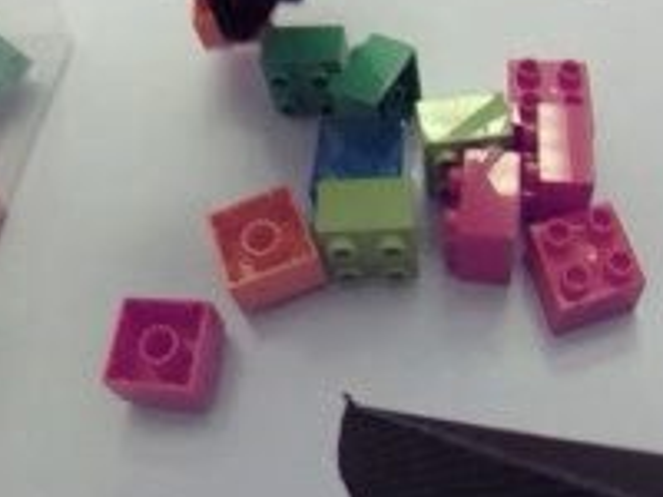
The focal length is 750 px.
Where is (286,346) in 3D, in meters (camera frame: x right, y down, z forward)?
(-0.015, 0.033, 0.254)

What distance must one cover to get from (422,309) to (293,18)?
154 mm

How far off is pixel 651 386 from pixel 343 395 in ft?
0.338

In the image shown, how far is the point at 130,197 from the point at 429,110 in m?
0.125

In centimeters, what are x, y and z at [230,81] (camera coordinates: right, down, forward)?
(-4.2, -7.2, 31.8)

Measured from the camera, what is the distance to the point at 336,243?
0.237 meters

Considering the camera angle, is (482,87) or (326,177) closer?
(326,177)

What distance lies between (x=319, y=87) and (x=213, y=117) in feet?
0.175

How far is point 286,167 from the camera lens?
0.952ft

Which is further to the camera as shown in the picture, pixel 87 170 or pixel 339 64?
pixel 87 170

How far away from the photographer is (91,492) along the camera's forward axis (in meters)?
0.236

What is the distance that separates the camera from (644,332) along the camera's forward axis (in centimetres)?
23.7

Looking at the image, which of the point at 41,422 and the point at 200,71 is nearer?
the point at 41,422

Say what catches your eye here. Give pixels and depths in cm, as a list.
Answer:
- magenta brick (160, 352): 24.3 cm

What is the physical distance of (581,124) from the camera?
0.242m

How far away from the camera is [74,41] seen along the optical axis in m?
0.350

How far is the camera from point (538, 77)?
26.7cm

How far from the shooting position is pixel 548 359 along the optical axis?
0.782 ft
